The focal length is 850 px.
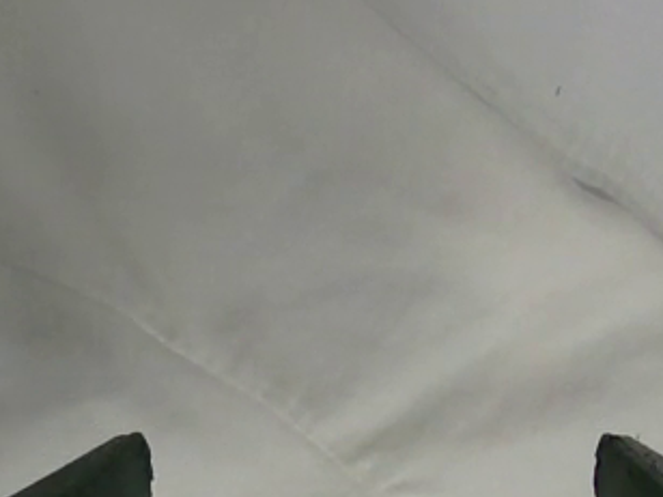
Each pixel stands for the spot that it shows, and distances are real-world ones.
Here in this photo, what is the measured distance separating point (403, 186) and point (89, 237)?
0.208 feet

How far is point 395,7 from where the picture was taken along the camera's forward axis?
0.565 ft

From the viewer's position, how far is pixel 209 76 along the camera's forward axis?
16.1cm

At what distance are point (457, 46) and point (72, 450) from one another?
4.49 inches

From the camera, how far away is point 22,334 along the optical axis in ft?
0.534

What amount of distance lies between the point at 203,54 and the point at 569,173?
86mm

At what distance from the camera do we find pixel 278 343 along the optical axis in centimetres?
17.8

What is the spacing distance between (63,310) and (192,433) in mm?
37

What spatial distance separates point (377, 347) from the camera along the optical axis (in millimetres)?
185

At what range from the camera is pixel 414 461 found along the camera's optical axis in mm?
196

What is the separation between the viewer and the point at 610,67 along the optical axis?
190mm

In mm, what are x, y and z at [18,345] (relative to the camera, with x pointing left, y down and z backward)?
(60, 19, -163)

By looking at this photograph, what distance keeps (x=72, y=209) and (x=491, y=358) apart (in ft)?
0.321

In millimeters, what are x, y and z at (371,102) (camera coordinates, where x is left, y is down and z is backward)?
(-8, -29, -172)

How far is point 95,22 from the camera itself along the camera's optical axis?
15.5 cm

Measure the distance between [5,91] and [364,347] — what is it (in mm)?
86

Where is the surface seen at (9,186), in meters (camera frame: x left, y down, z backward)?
(0.057, -0.011, -0.156)

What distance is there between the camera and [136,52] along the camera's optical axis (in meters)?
0.157
